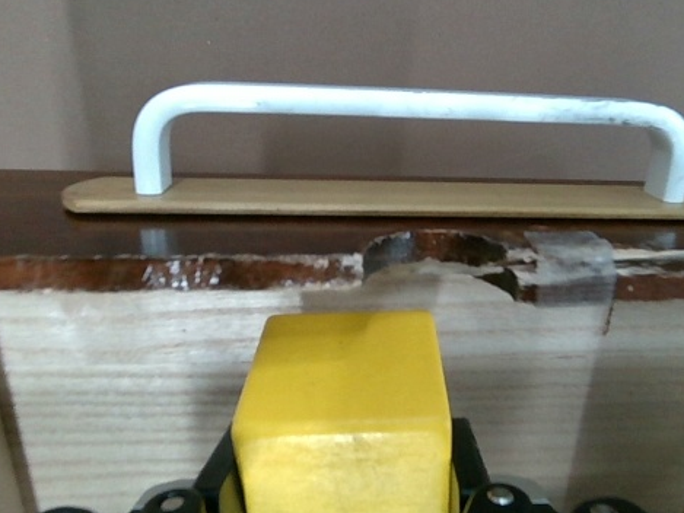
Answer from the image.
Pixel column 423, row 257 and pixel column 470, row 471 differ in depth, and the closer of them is pixel column 470, row 471.
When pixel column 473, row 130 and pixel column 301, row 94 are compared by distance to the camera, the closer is pixel column 301, row 94.
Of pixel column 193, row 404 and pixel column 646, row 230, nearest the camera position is pixel column 646, row 230.
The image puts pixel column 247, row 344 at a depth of 9 inches.
